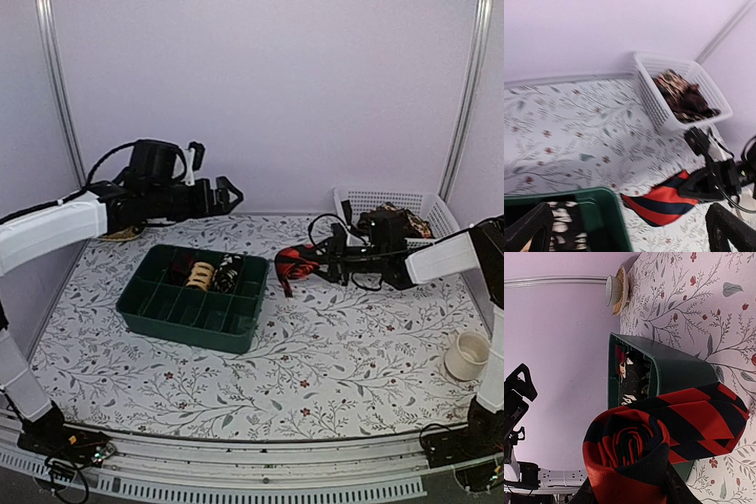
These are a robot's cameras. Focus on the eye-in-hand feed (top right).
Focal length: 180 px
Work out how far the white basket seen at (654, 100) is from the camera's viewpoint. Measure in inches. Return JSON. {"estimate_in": 18.2}
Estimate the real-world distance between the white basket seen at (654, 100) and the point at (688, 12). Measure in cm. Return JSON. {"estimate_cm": 28.8}
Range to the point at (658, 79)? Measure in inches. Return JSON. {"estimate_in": 22.9}
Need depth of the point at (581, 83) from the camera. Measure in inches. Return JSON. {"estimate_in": 18.7}
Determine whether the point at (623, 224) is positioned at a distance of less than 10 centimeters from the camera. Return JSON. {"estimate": false}
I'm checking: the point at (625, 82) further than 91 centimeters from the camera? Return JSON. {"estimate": false}
